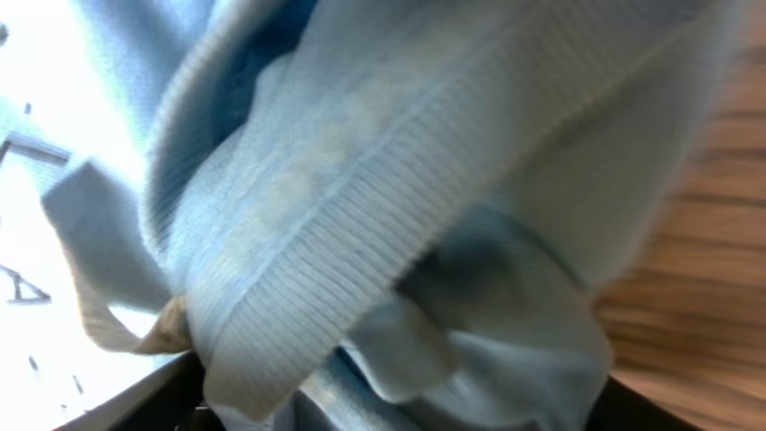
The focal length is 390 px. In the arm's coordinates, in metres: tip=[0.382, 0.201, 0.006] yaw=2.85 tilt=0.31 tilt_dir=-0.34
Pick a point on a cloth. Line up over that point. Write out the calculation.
Cloth: at (397, 216)
Where the gripper would land: (378, 356)
Error right in the image ≈ 0.010 m
Error up in the image ≈ 0.048 m
Image right, in the arm's axes = (cos(yaw), sin(yaw)) = (cos(2.85), sin(2.85)) = (-0.958, 0.287)
Image up, in the arm's axes = (-sin(yaw), cos(yaw)) = (-0.287, -0.958)
Move = error right × image right + error up × image up = 0.010 × (-0.958, 0.287) + 0.048 × (-0.287, -0.958) = (-0.023, -0.043) m
Goal = tip + move = (0.382, 0.201) + (-0.023, -0.043) = (0.359, 0.158) m
Distance to move = √((-0.023)² + (-0.043)²) = 0.049 m
Lined up before the move (within 0.02 m)? 0.049 ≥ 0.02, so no
